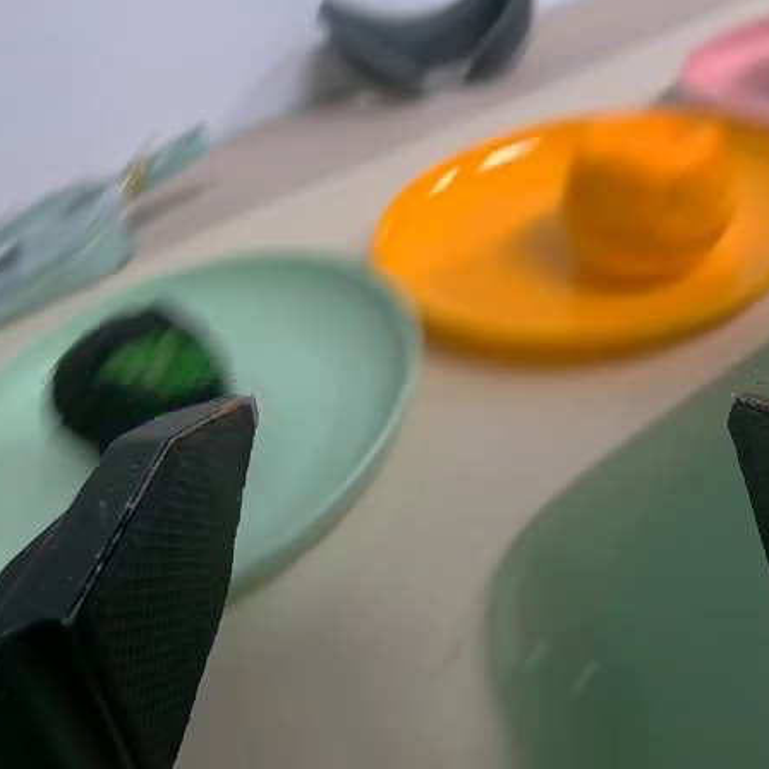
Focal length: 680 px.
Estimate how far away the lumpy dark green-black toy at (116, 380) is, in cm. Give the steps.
Physical size ≈ 5.1 cm
Opposite edges: (55, 410), (200, 340)
Size in the image = √((200 − 55)² + (410 − 340)²) = 161 px
Distance = focal length × physical size ÷ size in the image = 680 × 5.1 ÷ 161 = 21.5 cm
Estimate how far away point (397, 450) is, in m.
0.228
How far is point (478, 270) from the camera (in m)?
0.301
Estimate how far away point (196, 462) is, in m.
0.079
